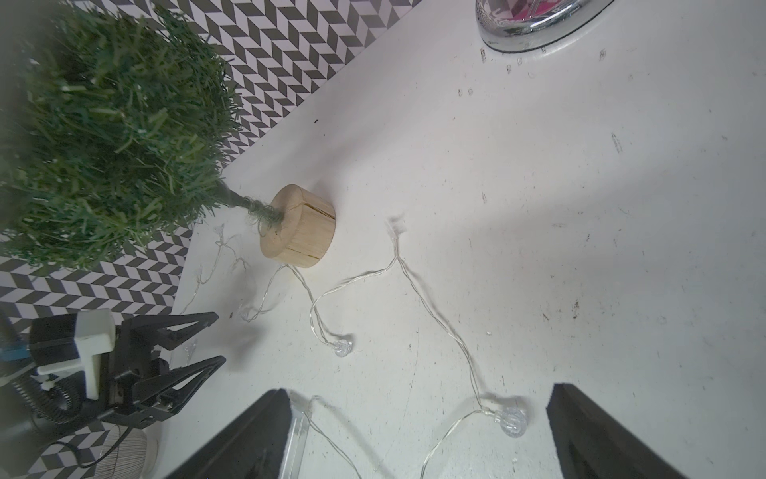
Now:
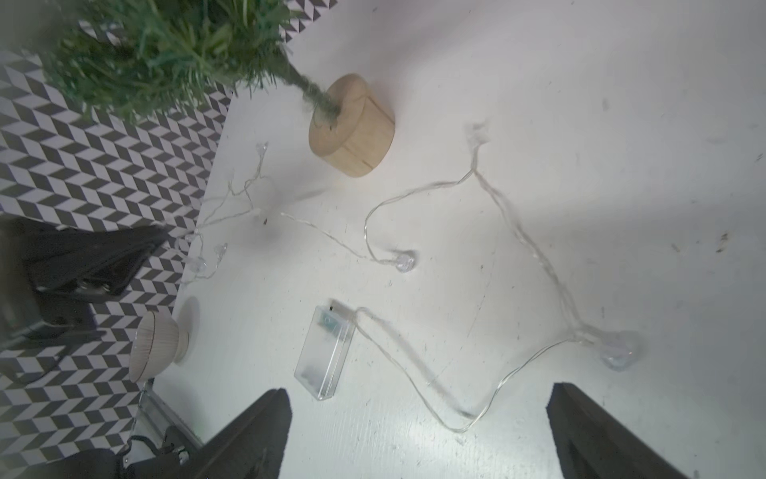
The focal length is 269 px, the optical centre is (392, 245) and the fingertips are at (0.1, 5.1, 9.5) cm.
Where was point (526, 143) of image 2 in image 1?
[433, 231]
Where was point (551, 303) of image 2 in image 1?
[464, 376]
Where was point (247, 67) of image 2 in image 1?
[184, 212]
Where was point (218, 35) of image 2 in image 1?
[149, 208]
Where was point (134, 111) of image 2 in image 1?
[89, 260]
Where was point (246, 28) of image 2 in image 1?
[174, 195]
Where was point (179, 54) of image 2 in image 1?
[115, 229]
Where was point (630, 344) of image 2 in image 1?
[523, 410]
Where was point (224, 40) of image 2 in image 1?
[154, 211]
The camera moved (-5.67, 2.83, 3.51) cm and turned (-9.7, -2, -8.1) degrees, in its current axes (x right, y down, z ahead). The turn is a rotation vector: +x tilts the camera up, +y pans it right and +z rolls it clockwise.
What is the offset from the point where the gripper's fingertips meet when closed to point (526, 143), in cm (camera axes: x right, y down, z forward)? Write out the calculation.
Match in image 1: (433, 231)
Lens distortion: small
Corrected for the turn = (433, 231) rotated by (9.7, 2, 8.1) degrees = (449, 191)
Disparity in x = 449 - 526 = -77 px
Pixels from centre = 449 - 392 = 57 px
Depth = (focal length × move right - pixels from centre × move ahead) / disparity = (269 × (-5.67) - 57 × 3.51) / (-77) = (-1525.23 - 200.07) / (-77) = -1725.3 / (-77) = 22.4 cm
Right of the camera ≈ 11.2 cm
Down from the camera ≈ -8.0 cm
Offset = (right, down, depth) - fingertips = (11.2, -8.0, 22.4) - (0.1, 5.1, 9.5) = (11.1, -13.1, 12.9) cm
Is that point where the fingertips would close? no
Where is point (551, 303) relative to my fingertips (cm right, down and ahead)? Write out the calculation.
Match in image 1: (464, 376)
Lens distortion: small
Corrected for the turn = (464, 376) rotated by (9.7, 2, 8.1) degrees = (454, 333)
Disparity in x = 454 - 551 = -97 px
Pixels from centre = 454 - 392 = 62 px
Depth = (focal length × move right - pixels from centre × move ahead) / disparity = (269 × (-5.67) - 62 × 3.51) / (-97) = (-1525.23 - 217.62) / (-97) = -1742.85 / (-97) = 18.0 cm
Right of the camera ≈ 10.7 cm
Down from the camera ≈ 3.6 cm
Offset = (right, down, depth) - fingertips = (10.7, 3.6, 18.0) - (0.1, 5.1, 9.5) = (10.6, -1.5, 8.5) cm
Is that point where the fingertips would close? no
